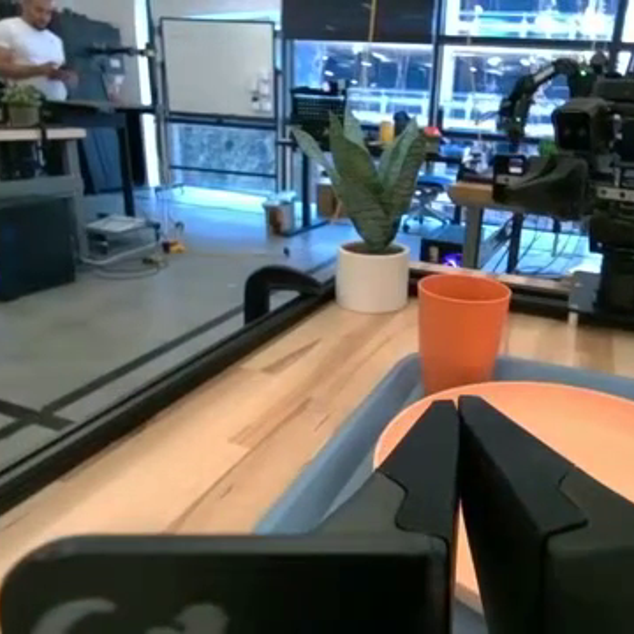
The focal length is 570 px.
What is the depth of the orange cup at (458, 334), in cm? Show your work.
Physical span: about 7.0 cm
Opposite edges: (420, 334), (502, 334)
Apparent span = 502 - 420 = 82 px
Depth = focal length * physical span / apparent span = 570 * 7.0 / 82 = 48.7 cm
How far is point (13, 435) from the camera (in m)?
1.708
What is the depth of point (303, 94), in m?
4.132
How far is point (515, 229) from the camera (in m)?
2.663
